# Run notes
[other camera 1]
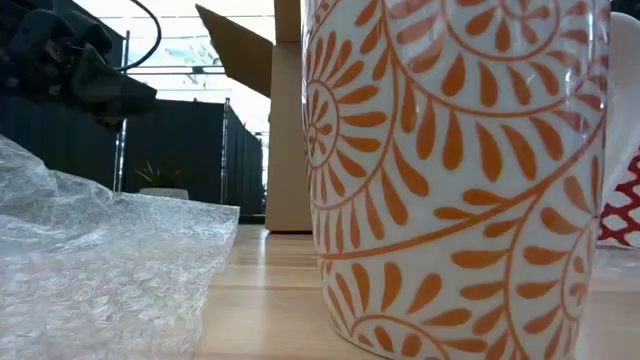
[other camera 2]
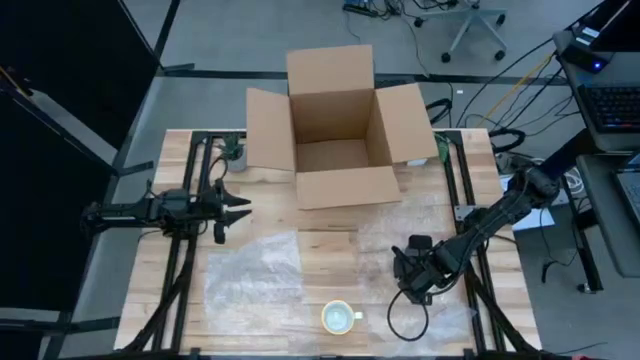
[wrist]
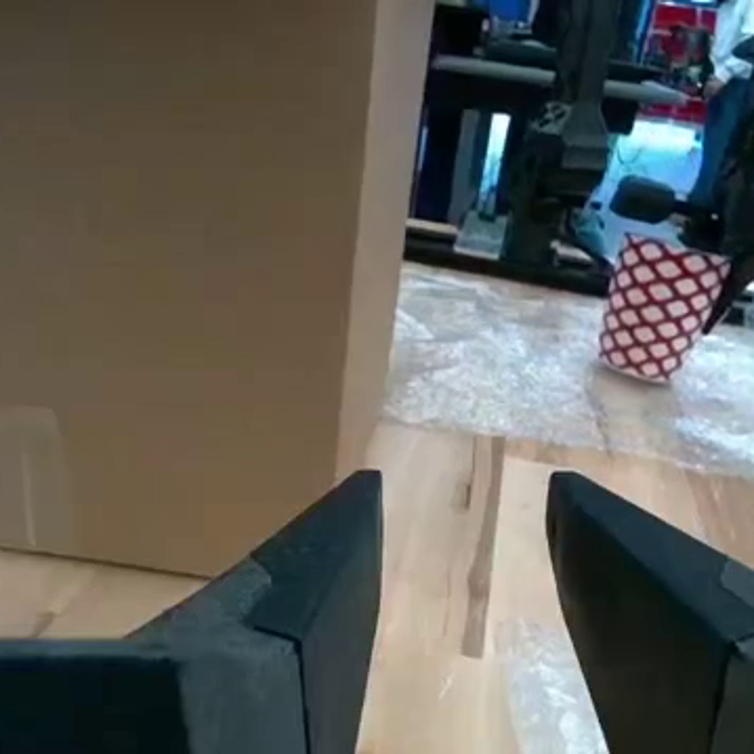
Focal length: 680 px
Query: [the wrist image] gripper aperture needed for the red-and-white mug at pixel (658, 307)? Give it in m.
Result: Close to 0.077 meters.
